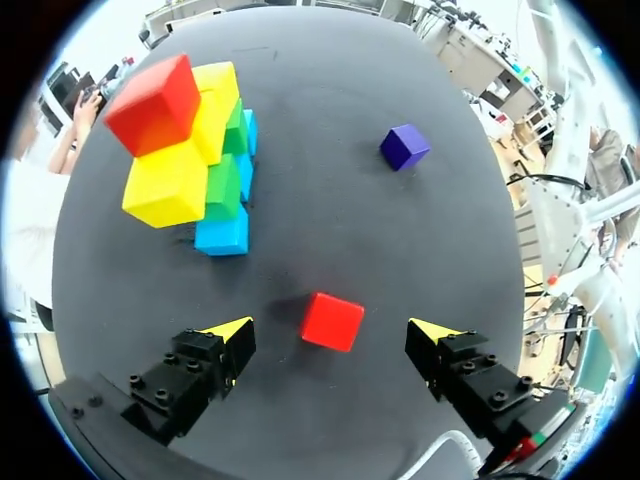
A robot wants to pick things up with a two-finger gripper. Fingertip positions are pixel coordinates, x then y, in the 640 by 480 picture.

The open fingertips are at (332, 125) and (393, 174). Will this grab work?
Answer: No

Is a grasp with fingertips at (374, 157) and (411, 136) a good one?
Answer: Yes

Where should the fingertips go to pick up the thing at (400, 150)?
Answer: [[370, 131], [428, 179]]

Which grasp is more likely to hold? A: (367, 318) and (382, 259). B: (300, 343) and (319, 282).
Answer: B

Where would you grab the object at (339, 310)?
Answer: [[291, 306], [362, 329]]

